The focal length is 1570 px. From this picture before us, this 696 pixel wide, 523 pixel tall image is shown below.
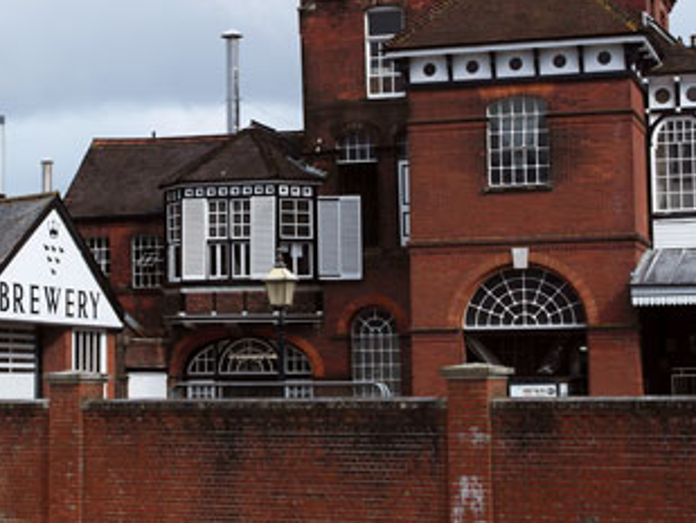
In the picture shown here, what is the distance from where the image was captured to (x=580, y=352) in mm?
28630

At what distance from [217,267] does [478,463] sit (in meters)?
19.0

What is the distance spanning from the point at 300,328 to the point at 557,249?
312 inches

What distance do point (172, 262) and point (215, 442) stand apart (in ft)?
60.2

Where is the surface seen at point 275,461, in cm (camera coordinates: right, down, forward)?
(-76, 208, 1653)

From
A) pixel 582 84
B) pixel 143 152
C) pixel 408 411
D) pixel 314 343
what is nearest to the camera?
pixel 408 411

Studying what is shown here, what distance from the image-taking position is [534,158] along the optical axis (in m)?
28.1

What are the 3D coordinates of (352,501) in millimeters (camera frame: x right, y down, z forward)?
(37, 2442, 16250)

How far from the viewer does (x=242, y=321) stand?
1335 inches

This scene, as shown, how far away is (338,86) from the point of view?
1385 inches

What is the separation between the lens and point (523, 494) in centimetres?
1569

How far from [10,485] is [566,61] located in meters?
14.0

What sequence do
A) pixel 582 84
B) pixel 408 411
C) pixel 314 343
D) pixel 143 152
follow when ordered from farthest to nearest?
pixel 143 152, pixel 314 343, pixel 582 84, pixel 408 411

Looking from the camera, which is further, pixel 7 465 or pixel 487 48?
pixel 487 48

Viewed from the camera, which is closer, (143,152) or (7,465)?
(7,465)

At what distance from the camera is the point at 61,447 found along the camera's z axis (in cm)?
1747

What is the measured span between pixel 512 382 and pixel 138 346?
32.4 feet

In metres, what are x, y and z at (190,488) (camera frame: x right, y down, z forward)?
(-1.69, 2.42, 16.89)

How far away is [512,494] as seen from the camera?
51.6 ft

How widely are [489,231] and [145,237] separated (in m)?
12.3

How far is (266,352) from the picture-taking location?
3470 cm

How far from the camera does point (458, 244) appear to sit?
1111 inches
